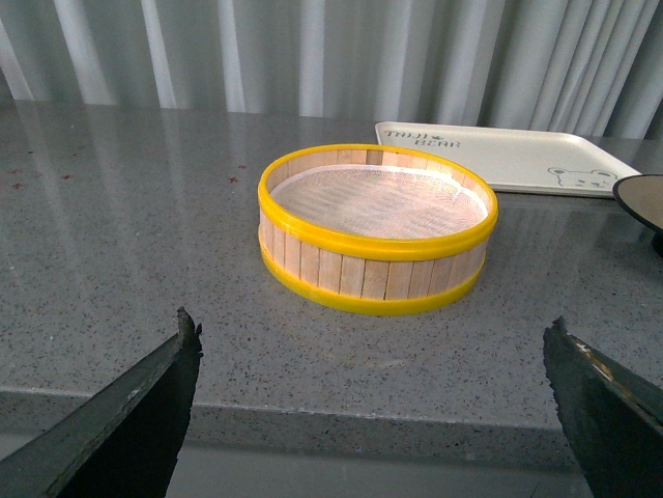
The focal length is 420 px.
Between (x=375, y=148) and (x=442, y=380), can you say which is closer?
(x=442, y=380)

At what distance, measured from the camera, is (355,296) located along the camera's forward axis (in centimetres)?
31.7

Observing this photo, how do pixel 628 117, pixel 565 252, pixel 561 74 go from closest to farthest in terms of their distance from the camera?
pixel 565 252
pixel 561 74
pixel 628 117

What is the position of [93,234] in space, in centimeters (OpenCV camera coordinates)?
(-23.4, -2.0, 40.5)

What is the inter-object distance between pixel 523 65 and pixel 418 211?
0.51 m

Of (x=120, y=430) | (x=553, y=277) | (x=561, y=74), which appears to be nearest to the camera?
(x=120, y=430)

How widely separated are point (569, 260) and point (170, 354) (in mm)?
426

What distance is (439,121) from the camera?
0.82 m

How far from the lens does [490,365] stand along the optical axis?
0.937 ft

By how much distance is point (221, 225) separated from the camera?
432 millimetres

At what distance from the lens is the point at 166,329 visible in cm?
30.0

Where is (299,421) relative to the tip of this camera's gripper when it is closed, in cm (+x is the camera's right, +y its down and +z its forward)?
(-2.8, 8.0, 14.9)

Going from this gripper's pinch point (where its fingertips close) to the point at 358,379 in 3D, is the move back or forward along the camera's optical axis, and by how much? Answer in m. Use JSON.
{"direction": "forward", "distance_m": 0.169}

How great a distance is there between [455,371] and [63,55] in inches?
36.38

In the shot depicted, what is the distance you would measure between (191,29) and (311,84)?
242 millimetres

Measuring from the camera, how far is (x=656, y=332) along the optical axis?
325 millimetres

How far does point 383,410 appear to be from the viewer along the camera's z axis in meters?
0.25

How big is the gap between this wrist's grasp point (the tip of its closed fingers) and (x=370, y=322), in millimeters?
219

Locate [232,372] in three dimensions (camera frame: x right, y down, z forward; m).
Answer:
(-0.064, 0.077, 0.270)

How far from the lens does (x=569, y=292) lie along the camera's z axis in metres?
0.36

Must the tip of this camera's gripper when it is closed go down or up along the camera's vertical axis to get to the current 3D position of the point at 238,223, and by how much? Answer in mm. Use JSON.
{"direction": "up", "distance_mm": 55}

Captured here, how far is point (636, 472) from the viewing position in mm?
73

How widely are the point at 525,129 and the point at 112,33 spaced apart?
81.1 cm

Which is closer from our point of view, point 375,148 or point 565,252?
point 565,252

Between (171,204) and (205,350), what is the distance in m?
0.24

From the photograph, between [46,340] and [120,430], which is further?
[46,340]

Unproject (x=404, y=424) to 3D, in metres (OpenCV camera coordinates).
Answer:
(0.044, 0.102, 0.248)
